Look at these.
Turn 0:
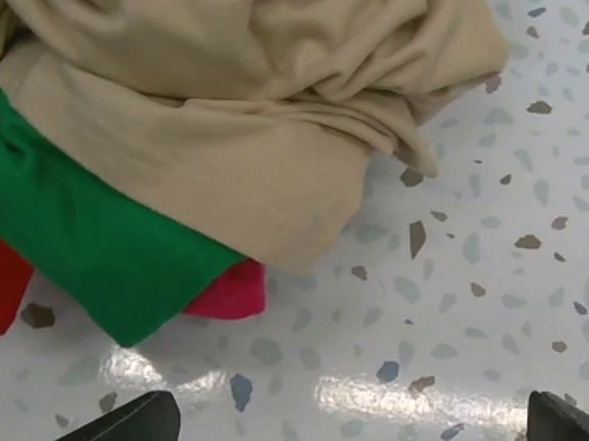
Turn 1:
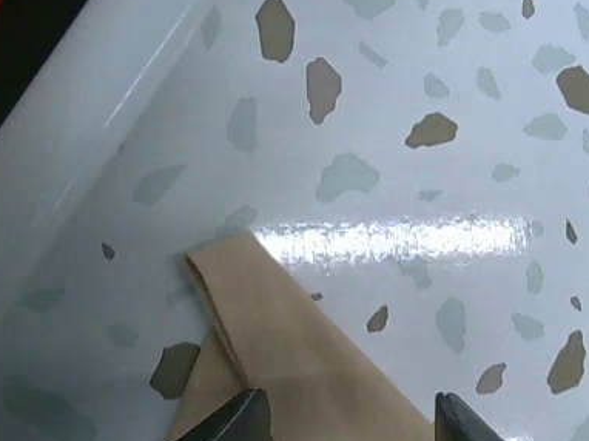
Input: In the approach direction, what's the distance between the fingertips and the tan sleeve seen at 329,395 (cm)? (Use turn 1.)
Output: The tan sleeve seen at 329,395 is 3.0 cm ahead.
